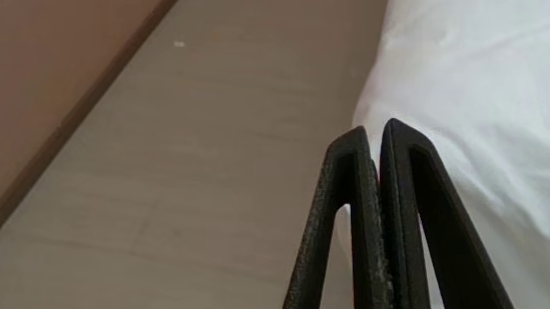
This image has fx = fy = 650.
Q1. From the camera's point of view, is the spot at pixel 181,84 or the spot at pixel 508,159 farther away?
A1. the spot at pixel 181,84

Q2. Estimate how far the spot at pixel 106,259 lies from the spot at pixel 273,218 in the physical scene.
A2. 1.0 ft

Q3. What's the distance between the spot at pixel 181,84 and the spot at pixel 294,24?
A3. 1.3 ft

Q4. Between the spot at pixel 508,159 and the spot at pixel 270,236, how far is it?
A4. 2.2 ft

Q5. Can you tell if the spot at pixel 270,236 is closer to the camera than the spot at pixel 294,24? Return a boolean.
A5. true

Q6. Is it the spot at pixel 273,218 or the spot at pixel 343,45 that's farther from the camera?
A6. the spot at pixel 343,45

